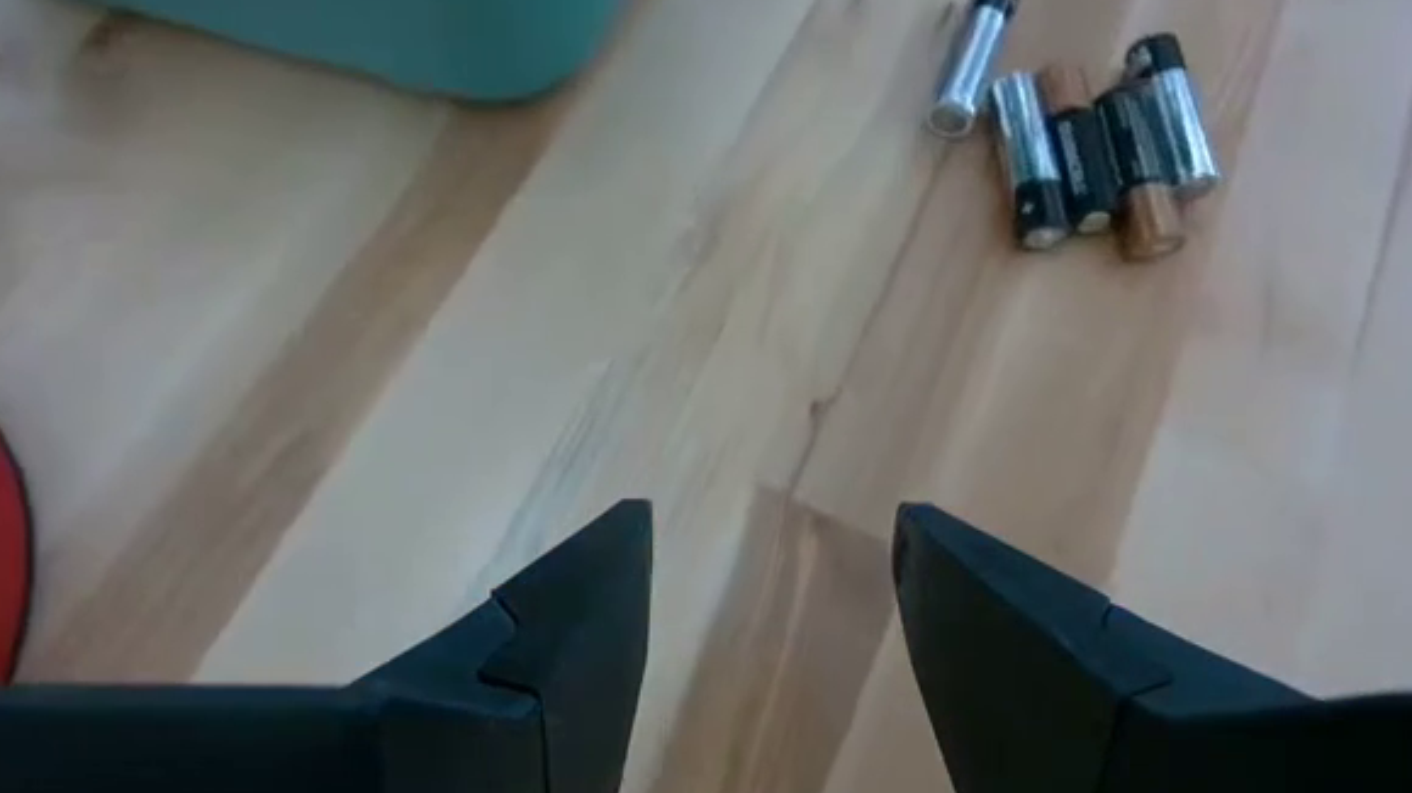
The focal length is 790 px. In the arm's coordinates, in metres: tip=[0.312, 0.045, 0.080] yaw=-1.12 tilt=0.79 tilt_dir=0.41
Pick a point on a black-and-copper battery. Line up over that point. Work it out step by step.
Black-and-copper battery: at (1077, 132)
Spot straight below the gripper: (742, 630)
Gap right in the picture ~ 0.090 m
Gap up in the picture ~ 0.125 m
Picture right, in the arm's axes = (cos(yaw), sin(yaw)) = (cos(-1.12), sin(-1.12)) = (0.436, -0.900)
Picture up, in the arm's axes = (-sin(yaw), cos(yaw)) = (0.900, 0.436)
Move = gap right * picture right + gap up * picture up = 0.090 * (0.436, -0.900) + 0.125 * (0.900, 0.436) = (0.152, -0.027) m
Target = tip + move = (0.312, 0.045) + (0.152, -0.027) = (0.464, 0.018) m
Length of the move = sqrt(0.152**2 + (-0.027)**2) = 0.154 m
Already lined up (within 0.02 m)? 0.154 >= 0.02, so no
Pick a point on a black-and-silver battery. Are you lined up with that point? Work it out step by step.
Black-and-silver battery: at (1028, 159)
Spot straight below the gripper: (742, 630)
Gap right in the picture ~ 0.075 m
Gap up in the picture ~ 0.117 m
Picture right, in the arm's axes = (cos(yaw), sin(yaw)) = (cos(-1.12), sin(-1.12)) = (0.436, -0.900)
Picture up, in the arm's axes = (-sin(yaw), cos(yaw)) = (0.900, 0.436)
Move = gap right * picture right + gap up * picture up = 0.075 * (0.436, -0.900) + 0.117 * (0.900, 0.436) = (0.138, -0.016) m
Target = tip + move = (0.312, 0.045) + (0.138, -0.016) = (0.450, 0.029) m
Length of the move = sqrt(0.138**2 + (-0.016)**2) = 0.139 m
Lined up (within 0.02 m)? 0.139 >= 0.02, so no
